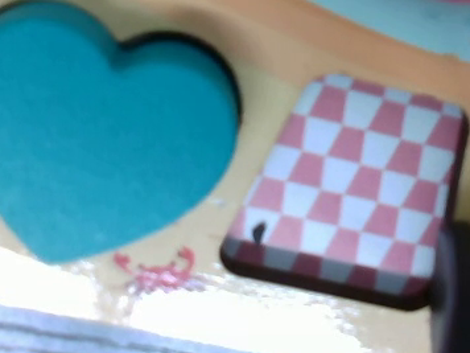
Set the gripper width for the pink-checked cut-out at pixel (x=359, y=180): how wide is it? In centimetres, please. I'd estimate 2.8 centimetres.
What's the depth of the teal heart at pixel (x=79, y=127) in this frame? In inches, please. 3.7 inches, roughly.
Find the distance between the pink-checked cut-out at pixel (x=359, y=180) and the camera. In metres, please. 0.112 metres, roughly.
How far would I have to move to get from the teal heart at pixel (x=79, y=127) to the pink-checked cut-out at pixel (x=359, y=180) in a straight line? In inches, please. Around 1.6 inches.
